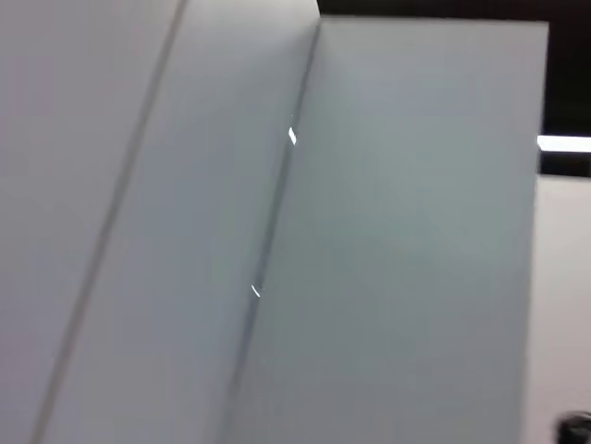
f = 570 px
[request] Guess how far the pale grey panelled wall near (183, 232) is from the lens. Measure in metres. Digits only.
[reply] 0.659
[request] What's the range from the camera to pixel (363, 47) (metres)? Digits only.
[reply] 0.993
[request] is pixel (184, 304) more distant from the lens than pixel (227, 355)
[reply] no
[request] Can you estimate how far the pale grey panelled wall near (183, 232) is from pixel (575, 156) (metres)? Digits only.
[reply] 3.129
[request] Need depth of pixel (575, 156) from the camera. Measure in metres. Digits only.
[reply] 3.264
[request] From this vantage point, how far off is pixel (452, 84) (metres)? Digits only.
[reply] 0.928
